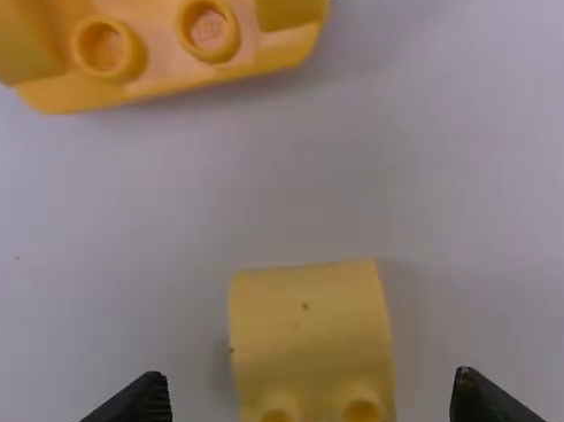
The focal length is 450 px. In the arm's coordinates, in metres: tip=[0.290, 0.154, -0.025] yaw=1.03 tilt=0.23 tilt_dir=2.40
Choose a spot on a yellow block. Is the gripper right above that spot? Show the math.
Yellow block: pixel (310, 336)
Where the gripper would land: (309, 394)
Error right in the image ≈ 0.001 m
Error up in the image ≈ 0.017 m
Image right, in the arm's axes = (cos(yaw), sin(yaw)) = (cos(1.03), sin(1.03)) = (0.515, 0.857)
Image up, in the arm's axes = (-sin(yaw), cos(yaw)) = (-0.857, 0.515)
Move = error right · image right + error up · image up = 0.001 · (0.515, 0.857) + 0.017 · (-0.857, 0.515) = (-0.014, 0.010) m
New position = tip + move = (0.290, 0.154) + (-0.014, 0.010) = (0.276, 0.164) m
Length of the move = √((-0.014)² + 0.010²) = 0.017 m
Lined up (within 0.02 m)? 0.017 < 0.02, so yes
